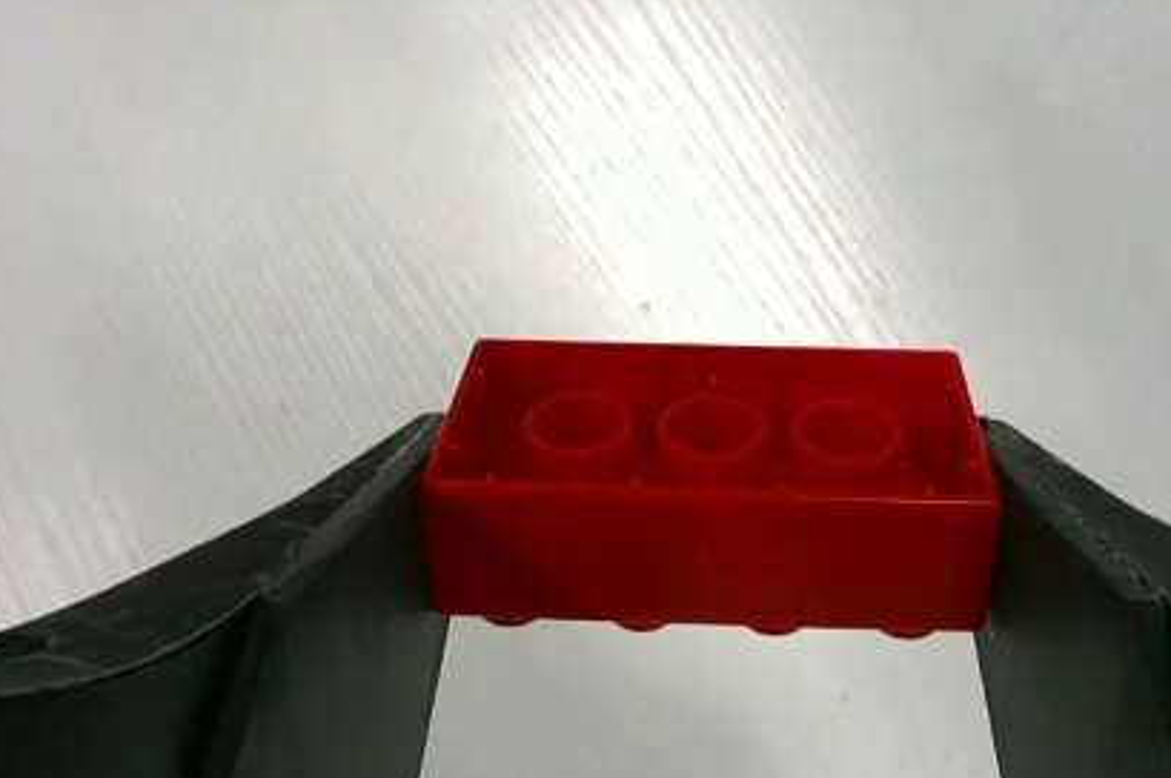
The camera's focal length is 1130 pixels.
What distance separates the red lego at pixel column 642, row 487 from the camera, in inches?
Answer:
4.8 inches
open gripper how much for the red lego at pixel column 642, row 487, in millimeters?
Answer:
35 millimeters
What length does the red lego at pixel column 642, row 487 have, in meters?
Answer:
0.063 meters
